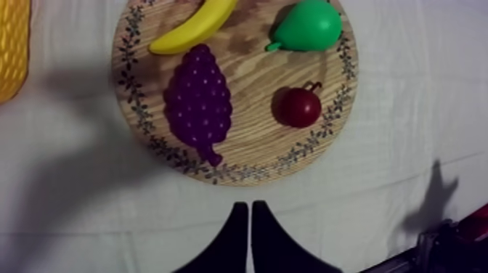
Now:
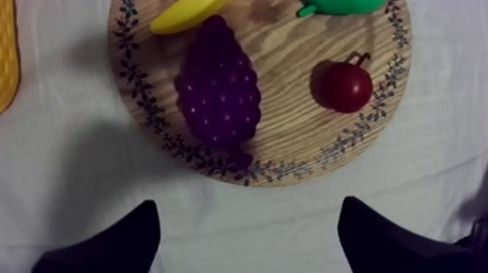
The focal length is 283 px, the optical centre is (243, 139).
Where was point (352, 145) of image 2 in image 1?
[303, 156]
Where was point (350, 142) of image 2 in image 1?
[301, 153]
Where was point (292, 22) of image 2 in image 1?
[260, 54]
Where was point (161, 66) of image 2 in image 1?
[154, 80]
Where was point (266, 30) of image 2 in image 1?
[239, 60]
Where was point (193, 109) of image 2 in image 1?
[180, 114]
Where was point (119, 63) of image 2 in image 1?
[120, 73]
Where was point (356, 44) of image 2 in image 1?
[311, 75]
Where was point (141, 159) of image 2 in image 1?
[128, 156]
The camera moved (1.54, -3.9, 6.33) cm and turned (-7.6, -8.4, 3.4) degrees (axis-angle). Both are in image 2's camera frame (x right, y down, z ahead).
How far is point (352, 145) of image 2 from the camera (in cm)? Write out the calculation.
In image 1: (303, 156)
Lens distortion: too large to triangulate
Depth: about 29.8 cm
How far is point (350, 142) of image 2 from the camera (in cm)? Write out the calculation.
In image 1: (301, 153)
Lens distortion: too large to triangulate
Depth: about 29.7 cm
